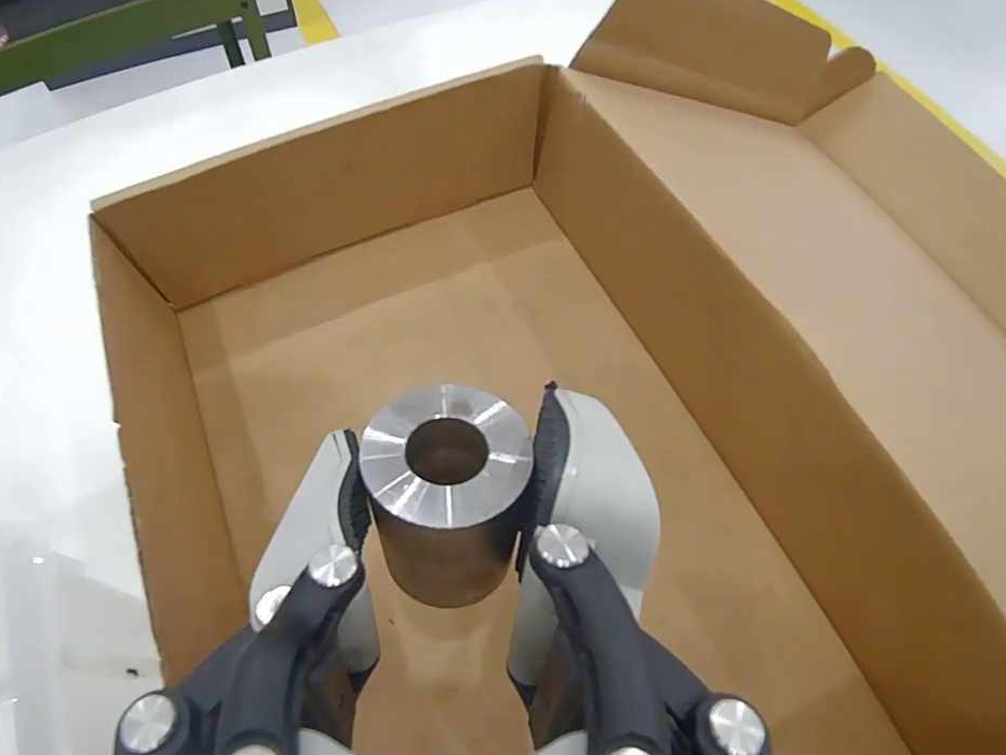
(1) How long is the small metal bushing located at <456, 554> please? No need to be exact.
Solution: approximately 0.06 m
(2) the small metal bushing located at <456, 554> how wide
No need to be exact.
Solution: approximately 0.03 m
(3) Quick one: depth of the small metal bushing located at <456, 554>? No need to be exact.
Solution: approximately 0.11 m
